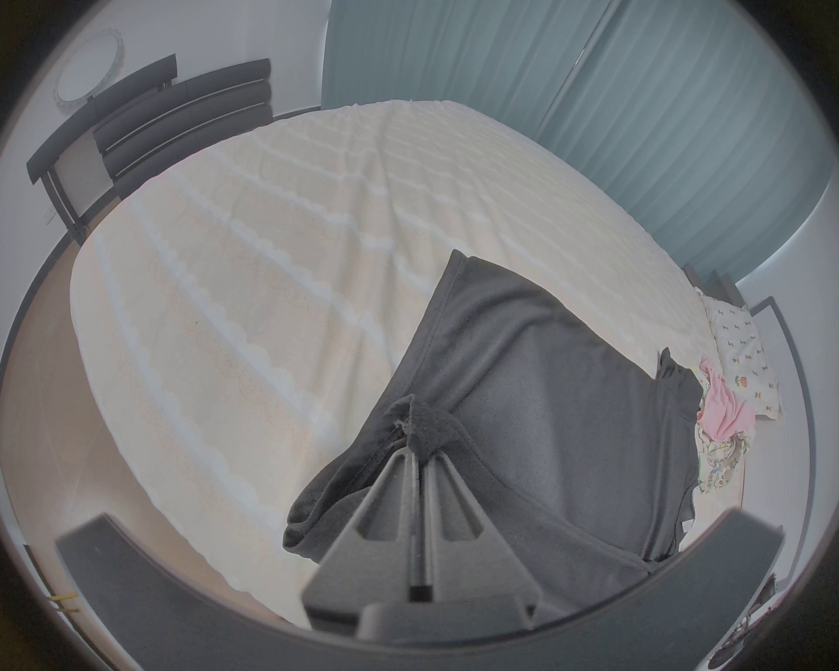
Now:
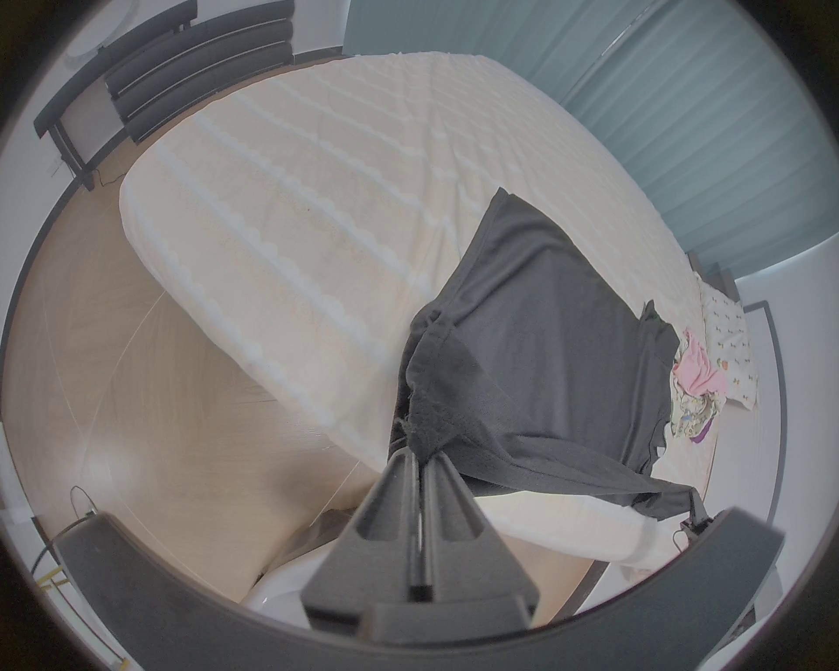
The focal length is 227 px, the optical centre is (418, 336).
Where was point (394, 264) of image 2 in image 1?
[291, 396]
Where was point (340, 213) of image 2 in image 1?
[230, 324]
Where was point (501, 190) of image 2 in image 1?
[456, 254]
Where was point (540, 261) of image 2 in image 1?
[520, 347]
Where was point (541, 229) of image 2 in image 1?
[520, 298]
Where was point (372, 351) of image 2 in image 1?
[265, 523]
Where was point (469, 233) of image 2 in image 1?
[409, 327]
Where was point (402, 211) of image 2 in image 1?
[310, 309]
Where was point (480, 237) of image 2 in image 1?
[425, 332]
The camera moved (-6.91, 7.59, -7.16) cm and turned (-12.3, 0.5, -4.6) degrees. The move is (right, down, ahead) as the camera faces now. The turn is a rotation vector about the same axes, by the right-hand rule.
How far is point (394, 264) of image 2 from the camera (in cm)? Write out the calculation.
Match in image 1: (291, 396)
Lens distortion: too large to triangulate
Depth ≈ 22.2 cm
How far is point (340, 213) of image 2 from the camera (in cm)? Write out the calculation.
Match in image 1: (230, 324)
Lens distortion: too large to triangulate
Depth ≈ 21.7 cm
